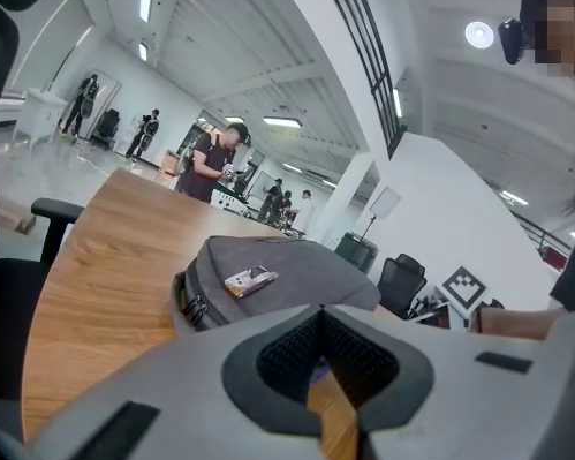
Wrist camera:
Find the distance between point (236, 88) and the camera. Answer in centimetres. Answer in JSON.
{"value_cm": 292.5}
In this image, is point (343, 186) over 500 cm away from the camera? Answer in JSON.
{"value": false}
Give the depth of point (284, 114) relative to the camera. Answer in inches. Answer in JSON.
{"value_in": 128.9}
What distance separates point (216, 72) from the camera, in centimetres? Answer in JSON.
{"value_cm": 269.9}
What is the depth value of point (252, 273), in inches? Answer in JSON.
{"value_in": 10.9}
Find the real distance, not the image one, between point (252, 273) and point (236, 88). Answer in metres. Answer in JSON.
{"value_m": 4.080}
